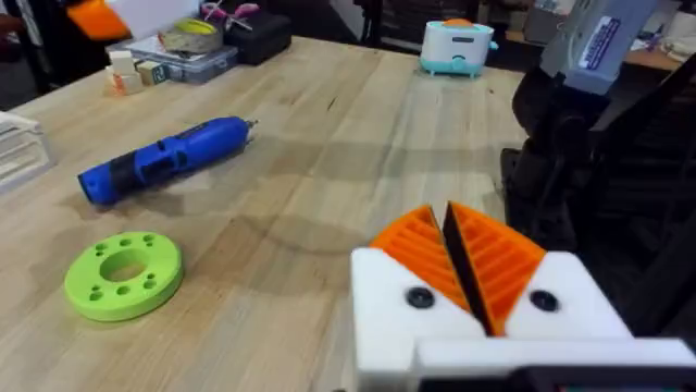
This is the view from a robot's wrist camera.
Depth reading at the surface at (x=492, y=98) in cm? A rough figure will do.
About 74cm.
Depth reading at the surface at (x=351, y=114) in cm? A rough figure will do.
About 64cm.
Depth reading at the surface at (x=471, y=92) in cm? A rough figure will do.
About 76cm.
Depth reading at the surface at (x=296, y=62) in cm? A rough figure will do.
About 82cm.
